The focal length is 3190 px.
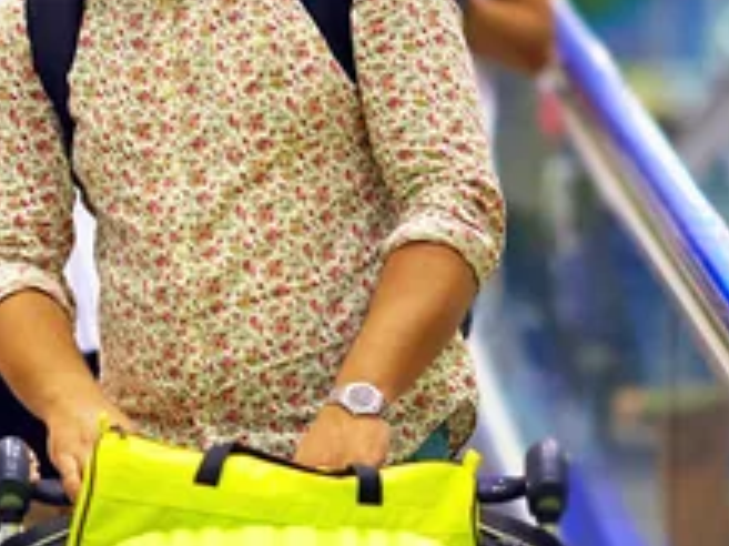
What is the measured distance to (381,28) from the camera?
3.83 m

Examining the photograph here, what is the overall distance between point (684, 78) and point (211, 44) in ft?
50.7

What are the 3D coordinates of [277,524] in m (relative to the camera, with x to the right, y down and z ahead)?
(-0.09, 0.27, 3.42)

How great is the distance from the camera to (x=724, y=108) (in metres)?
12.0

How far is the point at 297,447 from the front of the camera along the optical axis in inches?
146

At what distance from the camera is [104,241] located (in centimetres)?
395

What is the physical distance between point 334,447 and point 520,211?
178 inches

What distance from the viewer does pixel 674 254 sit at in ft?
16.8

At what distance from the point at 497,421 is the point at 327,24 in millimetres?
3886

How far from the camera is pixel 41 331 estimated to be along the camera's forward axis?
3875 mm

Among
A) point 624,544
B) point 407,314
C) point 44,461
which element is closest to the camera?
point 407,314

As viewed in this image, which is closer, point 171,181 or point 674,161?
point 171,181

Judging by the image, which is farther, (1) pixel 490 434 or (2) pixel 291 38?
(1) pixel 490 434

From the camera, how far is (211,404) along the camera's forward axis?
3.82m

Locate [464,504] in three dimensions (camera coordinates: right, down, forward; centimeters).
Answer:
(11, 25, 347)

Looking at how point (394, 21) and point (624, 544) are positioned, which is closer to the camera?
point (394, 21)

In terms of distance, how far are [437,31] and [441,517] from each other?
68 cm

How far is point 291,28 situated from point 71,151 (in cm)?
33

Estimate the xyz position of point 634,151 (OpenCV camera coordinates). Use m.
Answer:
(0.47, -0.21, 5.65)

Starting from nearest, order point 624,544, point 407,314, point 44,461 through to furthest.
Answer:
point 407,314, point 44,461, point 624,544

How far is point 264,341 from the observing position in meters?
3.80

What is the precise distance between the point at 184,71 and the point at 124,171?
143 mm

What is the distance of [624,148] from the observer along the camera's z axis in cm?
575
